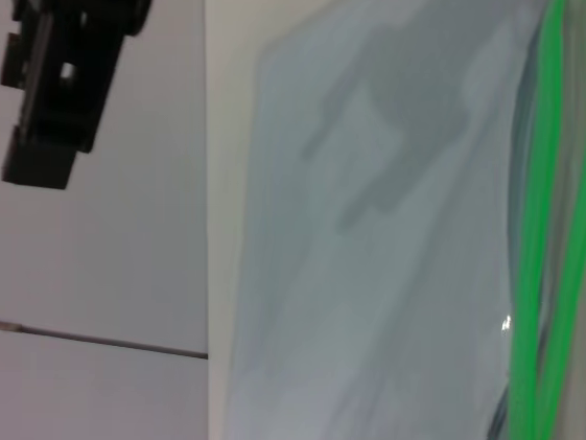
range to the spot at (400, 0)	334 mm
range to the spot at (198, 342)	406 mm
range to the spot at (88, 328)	361 mm
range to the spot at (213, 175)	455 mm
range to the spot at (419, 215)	284 mm
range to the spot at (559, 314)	222 mm
